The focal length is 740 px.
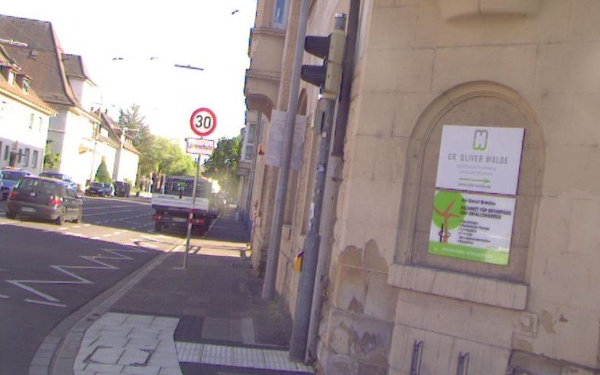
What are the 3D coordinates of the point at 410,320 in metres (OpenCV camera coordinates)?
(0.90, 1.05, 5.98)

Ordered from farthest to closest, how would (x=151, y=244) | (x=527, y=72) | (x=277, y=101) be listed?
1. (x=151, y=244)
2. (x=277, y=101)
3. (x=527, y=72)

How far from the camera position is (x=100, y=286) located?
1121cm

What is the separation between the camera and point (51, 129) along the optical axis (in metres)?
74.6

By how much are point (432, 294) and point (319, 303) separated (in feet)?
4.76

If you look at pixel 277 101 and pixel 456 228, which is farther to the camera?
pixel 277 101

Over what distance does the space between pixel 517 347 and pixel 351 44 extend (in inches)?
123

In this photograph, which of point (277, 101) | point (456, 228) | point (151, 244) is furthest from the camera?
point (151, 244)

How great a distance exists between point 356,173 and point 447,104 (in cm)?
99

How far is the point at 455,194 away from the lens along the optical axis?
5.98 meters

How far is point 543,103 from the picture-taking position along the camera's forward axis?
5.45 m

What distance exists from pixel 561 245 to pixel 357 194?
1.82m

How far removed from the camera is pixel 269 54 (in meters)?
16.1

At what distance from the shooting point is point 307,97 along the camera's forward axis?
12.1m

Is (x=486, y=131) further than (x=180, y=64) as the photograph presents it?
No

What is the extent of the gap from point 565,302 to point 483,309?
618 millimetres

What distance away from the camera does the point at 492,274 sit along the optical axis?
5724 mm

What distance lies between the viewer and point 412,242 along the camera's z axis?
6159mm

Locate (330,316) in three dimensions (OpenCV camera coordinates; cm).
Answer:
(27, 112, 665)

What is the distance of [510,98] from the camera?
572 centimetres

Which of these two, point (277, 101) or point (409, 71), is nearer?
point (409, 71)

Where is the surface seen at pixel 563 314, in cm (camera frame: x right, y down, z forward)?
(187, 87, 521)

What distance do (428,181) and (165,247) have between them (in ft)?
52.3
